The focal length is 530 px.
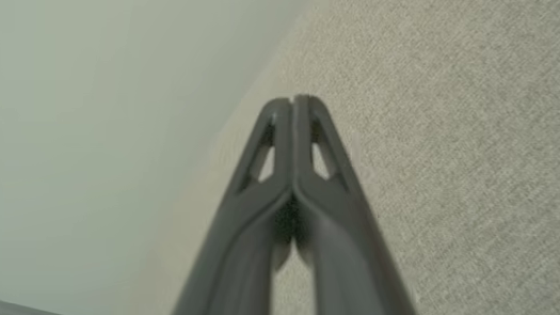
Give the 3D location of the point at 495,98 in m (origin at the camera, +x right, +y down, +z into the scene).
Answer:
(0.089, -0.024, 0.217)

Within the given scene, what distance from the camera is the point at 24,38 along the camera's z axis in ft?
2.297

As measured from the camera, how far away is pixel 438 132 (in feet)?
0.786

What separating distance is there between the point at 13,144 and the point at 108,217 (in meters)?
0.218

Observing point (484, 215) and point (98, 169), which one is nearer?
point (484, 215)

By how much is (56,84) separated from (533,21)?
27.46 inches

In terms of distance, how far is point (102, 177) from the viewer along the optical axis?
35.02 inches

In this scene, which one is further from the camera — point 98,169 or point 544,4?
point 98,169

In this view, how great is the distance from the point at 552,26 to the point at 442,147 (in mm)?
67

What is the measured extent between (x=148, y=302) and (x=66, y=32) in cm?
39.1

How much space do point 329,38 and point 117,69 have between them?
46.7 centimetres

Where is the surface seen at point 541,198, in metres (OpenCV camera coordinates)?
(0.091, 0.014, 0.187)

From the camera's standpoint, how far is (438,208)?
226 mm

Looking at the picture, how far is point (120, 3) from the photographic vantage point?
681mm

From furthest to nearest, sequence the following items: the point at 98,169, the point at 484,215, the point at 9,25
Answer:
1. the point at 98,169
2. the point at 9,25
3. the point at 484,215

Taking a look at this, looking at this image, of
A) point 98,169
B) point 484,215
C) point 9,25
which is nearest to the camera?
point 484,215

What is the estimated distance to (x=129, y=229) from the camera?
985 mm

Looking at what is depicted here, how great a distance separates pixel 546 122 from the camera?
0.194 m

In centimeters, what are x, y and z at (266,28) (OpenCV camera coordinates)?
(-2.0, -18.6, 74.0)

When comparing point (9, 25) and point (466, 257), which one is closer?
point (466, 257)

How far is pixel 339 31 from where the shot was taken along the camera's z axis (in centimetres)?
36.3

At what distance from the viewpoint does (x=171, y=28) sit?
71.6 centimetres

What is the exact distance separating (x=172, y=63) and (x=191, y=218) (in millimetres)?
323
